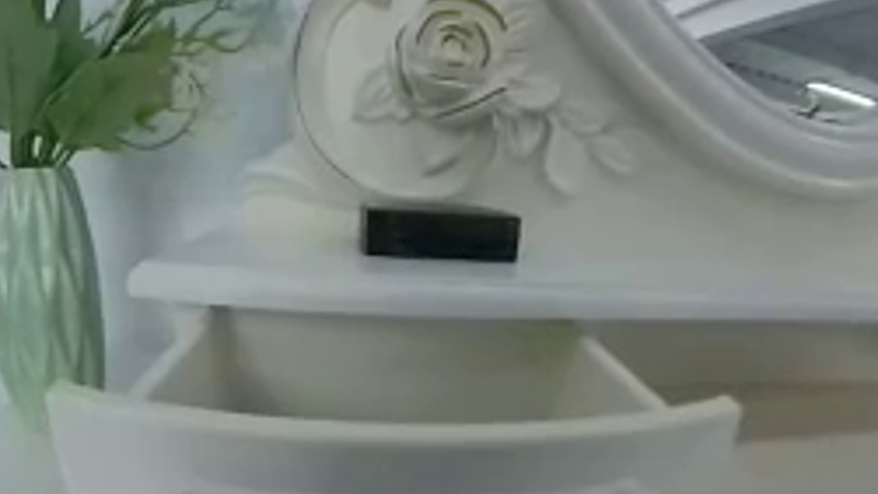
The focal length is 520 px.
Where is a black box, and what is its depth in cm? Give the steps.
Pixel: (435, 236)
Edges: (361, 231), (518, 238)
Apparent size = sqrt((518 - 361)^2 + (238 - 231)^2) = 157 px
Physical size ≈ 6.3 cm
Depth = focal length * physical size / apparent size = 520 * 6.3 / 157 = 20.9 cm
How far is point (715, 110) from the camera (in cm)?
27.7
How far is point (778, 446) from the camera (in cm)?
25.5
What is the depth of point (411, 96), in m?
0.266
